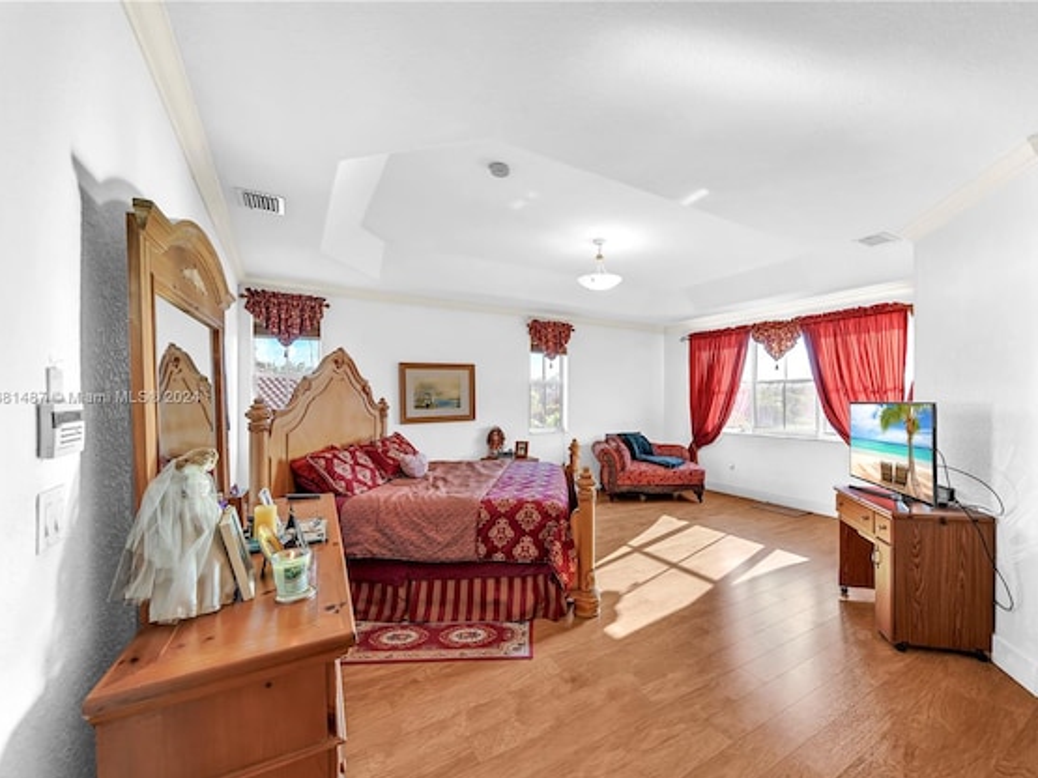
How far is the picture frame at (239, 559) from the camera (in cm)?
122.7
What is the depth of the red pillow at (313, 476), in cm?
298.8
